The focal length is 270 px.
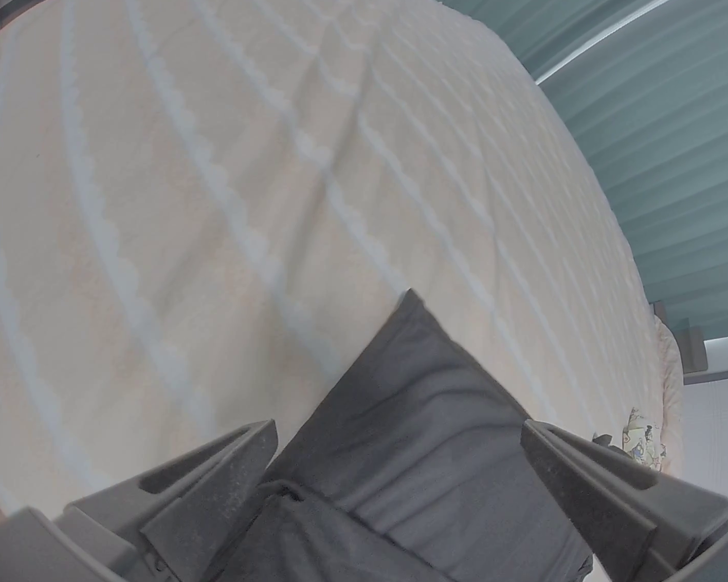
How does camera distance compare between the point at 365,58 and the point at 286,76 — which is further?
the point at 365,58

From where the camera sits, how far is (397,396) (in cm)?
17.4

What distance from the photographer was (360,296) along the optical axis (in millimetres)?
187

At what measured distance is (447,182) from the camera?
0.266m

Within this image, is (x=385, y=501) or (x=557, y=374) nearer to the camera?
(x=385, y=501)

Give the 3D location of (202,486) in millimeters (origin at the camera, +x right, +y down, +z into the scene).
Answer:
(-41, 47, 52)

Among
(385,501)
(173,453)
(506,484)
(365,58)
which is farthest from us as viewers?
(365,58)

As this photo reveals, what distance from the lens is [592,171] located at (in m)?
0.744

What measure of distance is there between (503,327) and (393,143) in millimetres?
218

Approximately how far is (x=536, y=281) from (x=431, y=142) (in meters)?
0.219

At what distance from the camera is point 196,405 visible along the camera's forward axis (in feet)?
0.414

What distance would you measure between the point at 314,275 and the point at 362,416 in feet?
0.312

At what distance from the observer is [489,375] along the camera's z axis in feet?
0.729

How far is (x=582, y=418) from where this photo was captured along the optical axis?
296mm

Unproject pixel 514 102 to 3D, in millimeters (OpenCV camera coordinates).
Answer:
(336, -446, 481)

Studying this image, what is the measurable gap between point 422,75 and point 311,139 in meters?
0.256

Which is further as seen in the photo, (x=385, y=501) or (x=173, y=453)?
(x=385, y=501)

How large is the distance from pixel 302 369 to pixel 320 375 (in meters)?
0.012

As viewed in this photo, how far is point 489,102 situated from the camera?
39.9 centimetres

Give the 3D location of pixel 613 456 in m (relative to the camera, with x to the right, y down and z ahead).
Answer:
(0.065, 0.044, 0.044)

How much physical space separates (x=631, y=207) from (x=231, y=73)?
64.88 inches

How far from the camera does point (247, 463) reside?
72 millimetres

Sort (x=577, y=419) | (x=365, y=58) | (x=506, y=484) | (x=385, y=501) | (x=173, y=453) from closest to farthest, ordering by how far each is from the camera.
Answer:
(x=173, y=453) < (x=385, y=501) < (x=506, y=484) < (x=365, y=58) < (x=577, y=419)
